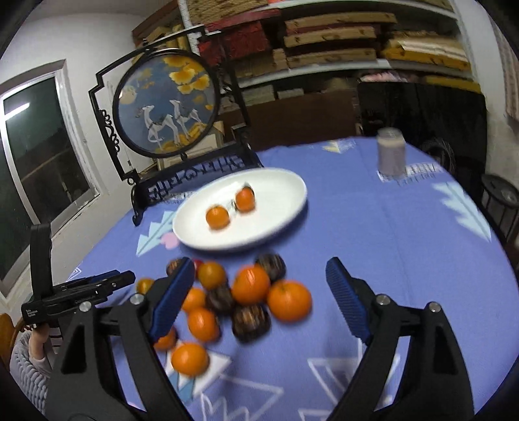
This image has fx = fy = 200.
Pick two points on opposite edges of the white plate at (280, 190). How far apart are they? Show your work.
Real size ≈ 24.5 cm
Edge pixels: (173, 230), (306, 190)
Apparent size = √((306 - 173)² + (230 - 190)²) = 139 px
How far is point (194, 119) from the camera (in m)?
0.471
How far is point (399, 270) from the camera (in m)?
0.183
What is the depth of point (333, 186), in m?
0.383
